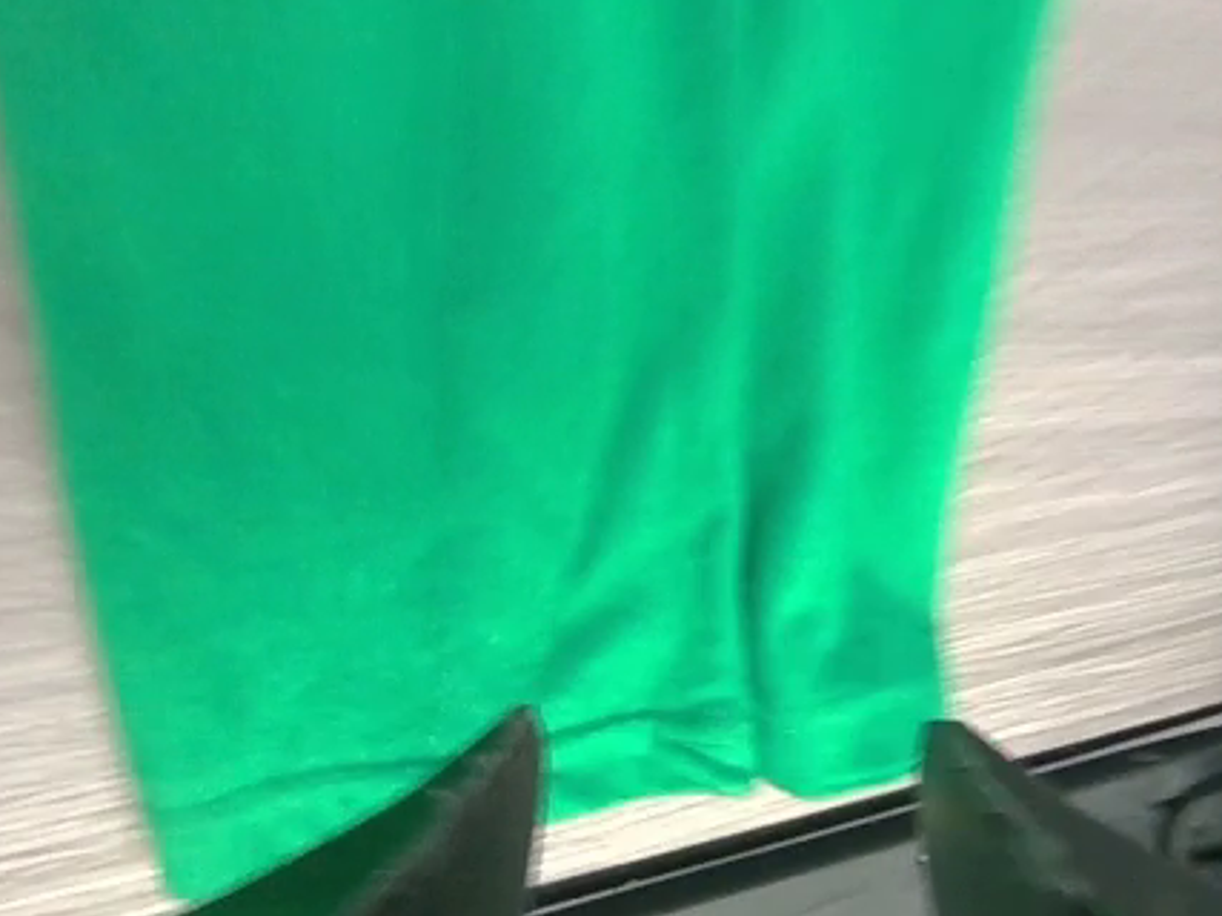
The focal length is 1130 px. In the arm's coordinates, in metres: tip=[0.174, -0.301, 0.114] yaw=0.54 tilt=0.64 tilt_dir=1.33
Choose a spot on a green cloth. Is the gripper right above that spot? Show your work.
Green cloth: pixel (510, 273)
Spot straight below the gripper: (533, 528)
Gap right in the picture ≈ -0.001 m
Gap up in the picture ≈ 0.049 m
Picture right, in the arm's axes = (cos(yaw), sin(yaw)) = (cos(0.54), sin(0.54)) = (0.858, 0.514)
Picture up, in the arm's axes = (-sin(yaw), cos(yaw)) = (-0.514, 0.858)
Move = gap right × picture right + gap up × picture up = -0.001 × (0.858, 0.514) + 0.049 × (-0.514, 0.858) = (-0.026, 0.042) m
Target = tip + move = (0.174, -0.301) + (-0.026, 0.042) = (0.148, -0.259) m
Distance to move = √((-0.026)² + 0.042²) = 0.049 m
Lined up (within 0.02 m)? 0.049 ≥ 0.02, so no
